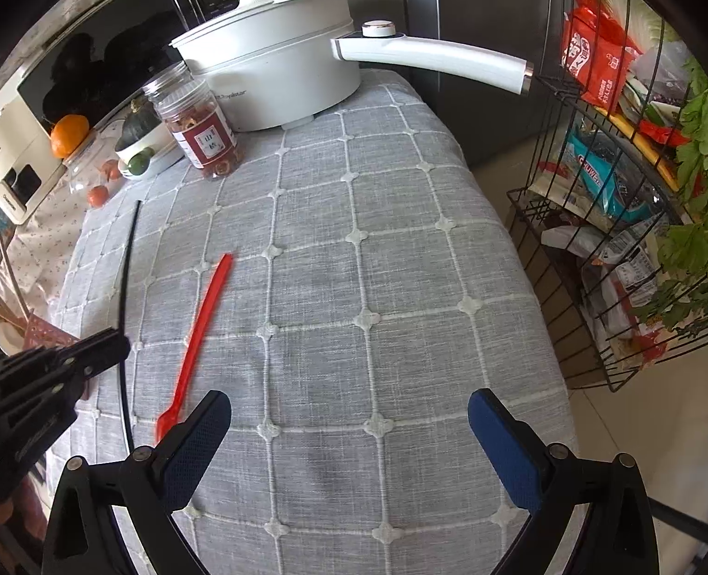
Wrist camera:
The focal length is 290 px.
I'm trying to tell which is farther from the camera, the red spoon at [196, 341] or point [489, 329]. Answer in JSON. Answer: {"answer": "red spoon at [196, 341]"}
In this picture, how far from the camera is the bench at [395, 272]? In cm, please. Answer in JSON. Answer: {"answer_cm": 20.0}
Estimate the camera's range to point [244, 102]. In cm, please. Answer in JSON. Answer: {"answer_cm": 26.1}
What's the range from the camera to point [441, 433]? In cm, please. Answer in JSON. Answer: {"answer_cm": 14.5}
